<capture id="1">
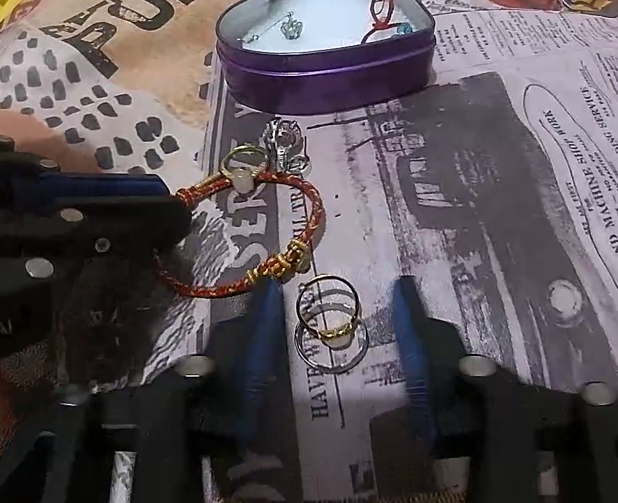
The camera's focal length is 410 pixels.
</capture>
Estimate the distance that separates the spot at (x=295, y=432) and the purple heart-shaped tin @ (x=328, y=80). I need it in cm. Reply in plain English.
Straight-line distance, the spot at (x=295, y=432) to the purple heart-shaped tin @ (x=328, y=80): 13.4 cm.
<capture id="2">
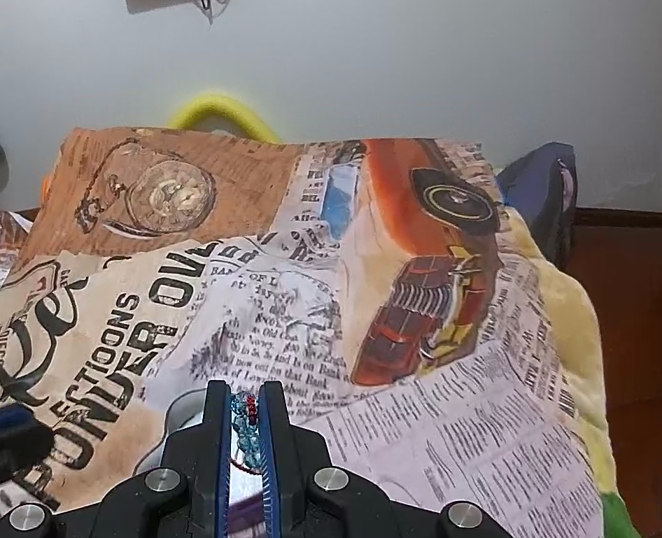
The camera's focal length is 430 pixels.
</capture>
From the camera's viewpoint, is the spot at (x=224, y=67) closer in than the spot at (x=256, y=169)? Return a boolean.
False
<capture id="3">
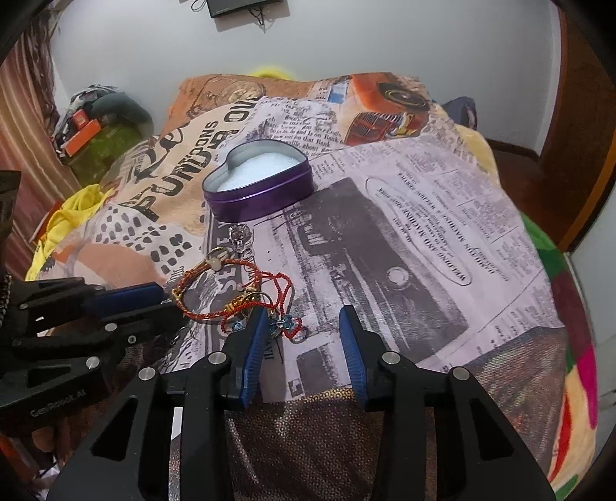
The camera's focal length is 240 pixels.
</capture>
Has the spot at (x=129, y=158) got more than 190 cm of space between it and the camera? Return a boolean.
False
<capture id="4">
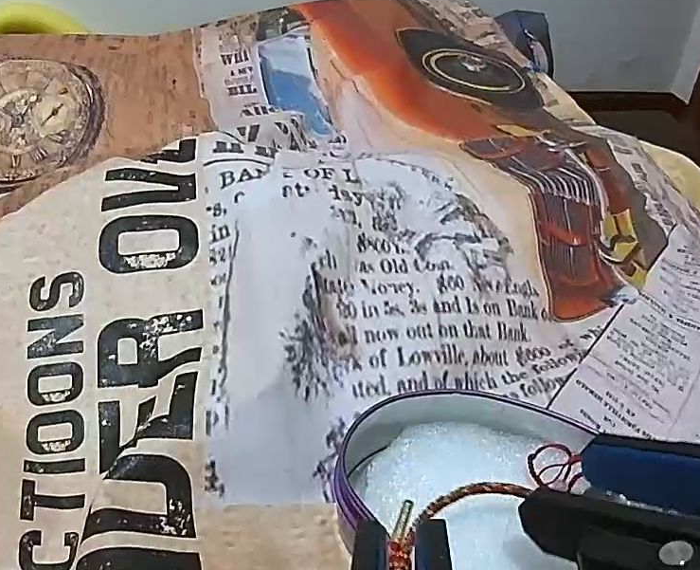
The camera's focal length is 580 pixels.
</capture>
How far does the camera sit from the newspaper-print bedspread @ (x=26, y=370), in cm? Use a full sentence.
Looking through the camera, the newspaper-print bedspread @ (x=26, y=370) is about 19.1 cm away.
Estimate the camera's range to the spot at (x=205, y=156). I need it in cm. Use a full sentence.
The estimated depth of the spot at (x=205, y=156) from the camera is 26.1 cm.
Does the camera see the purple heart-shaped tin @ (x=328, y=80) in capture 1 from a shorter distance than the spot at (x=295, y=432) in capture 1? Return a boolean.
False
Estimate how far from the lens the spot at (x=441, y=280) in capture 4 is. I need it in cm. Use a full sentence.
Looking through the camera, the spot at (x=441, y=280) in capture 4 is about 23.7 cm away.
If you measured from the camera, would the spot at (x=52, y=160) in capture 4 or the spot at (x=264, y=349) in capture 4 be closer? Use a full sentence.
Of the spot at (x=52, y=160) in capture 4 and the spot at (x=264, y=349) in capture 4, the one in front from the camera's view is the spot at (x=264, y=349) in capture 4.
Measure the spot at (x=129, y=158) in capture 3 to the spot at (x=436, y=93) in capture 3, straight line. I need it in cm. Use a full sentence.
The distance separating the spot at (x=129, y=158) in capture 3 and the spot at (x=436, y=93) in capture 3 is roughly 171.3 cm.
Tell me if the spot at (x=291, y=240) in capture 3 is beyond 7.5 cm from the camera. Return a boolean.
True
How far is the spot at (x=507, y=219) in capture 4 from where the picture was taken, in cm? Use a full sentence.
The estimated depth of the spot at (x=507, y=219) in capture 4 from the camera is 27.1 cm.
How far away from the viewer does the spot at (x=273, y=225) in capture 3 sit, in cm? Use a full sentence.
The spot at (x=273, y=225) in capture 3 lies at roughly 19.1 cm from the camera.
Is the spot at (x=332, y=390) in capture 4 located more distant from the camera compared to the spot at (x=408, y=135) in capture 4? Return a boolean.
False
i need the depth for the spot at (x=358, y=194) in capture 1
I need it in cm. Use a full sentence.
Along the camera's viewing axis, the spot at (x=358, y=194) in capture 1 is 14.8 cm out.
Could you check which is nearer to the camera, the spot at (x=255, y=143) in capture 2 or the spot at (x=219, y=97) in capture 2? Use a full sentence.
Of the two, the spot at (x=255, y=143) in capture 2 and the spot at (x=219, y=97) in capture 2, the one nearest the camera is the spot at (x=255, y=143) in capture 2.
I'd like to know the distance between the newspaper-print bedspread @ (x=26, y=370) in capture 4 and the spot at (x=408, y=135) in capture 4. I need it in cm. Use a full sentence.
The actual distance between the newspaper-print bedspread @ (x=26, y=370) in capture 4 and the spot at (x=408, y=135) in capture 4 is close to 35.4 cm.
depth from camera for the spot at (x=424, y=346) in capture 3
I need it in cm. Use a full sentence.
Seen from the camera, the spot at (x=424, y=346) in capture 3 lies at a depth of 9.9 cm.
